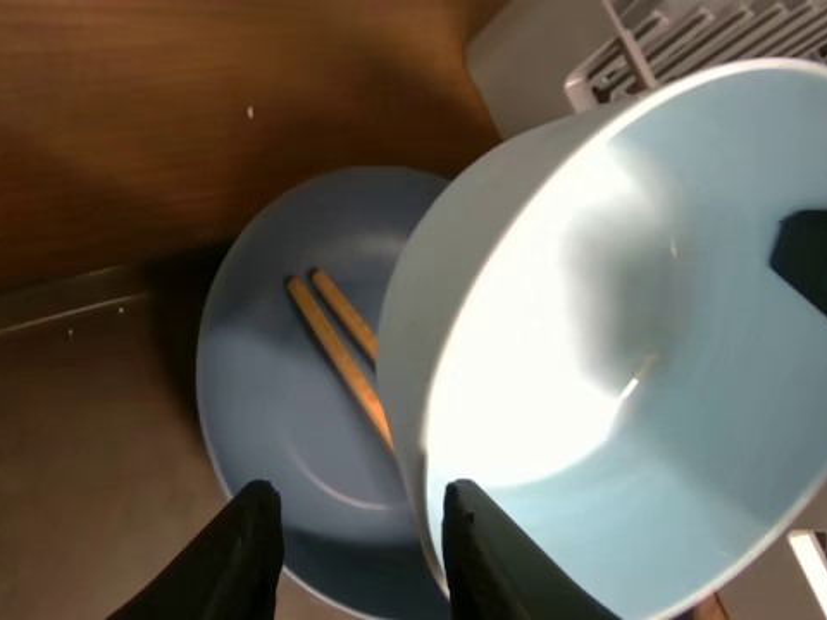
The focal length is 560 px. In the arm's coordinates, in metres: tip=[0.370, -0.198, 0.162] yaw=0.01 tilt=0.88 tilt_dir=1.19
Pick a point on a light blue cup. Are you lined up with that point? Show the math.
Light blue cup: at (621, 379)
Spot straight below the gripper: (188, 507)
Offset right in the image ~ 0.098 m
Offset up in the image ~ 0.037 m
Image right, in the arm's axes = (cos(yaw), sin(yaw)) = (cos(0.01), sin(0.01)) = (1.000, 0.010)
Image up, in the arm's axes = (-sin(yaw), cos(yaw)) = (-0.010, 1.000)
Move = offset right * image right + offset up * image up = 0.098 * (1.000, 0.010) + 0.037 * (-0.010, 1.000) = (0.098, 0.038) m
Target = tip + move = (0.370, -0.198) + (0.098, 0.038) = (0.468, -0.160) m
Length of the move = sqrt(0.098**2 + 0.038**2) = 0.105 m
Lined up (within 0.02 m)? 0.105 >= 0.02, so no
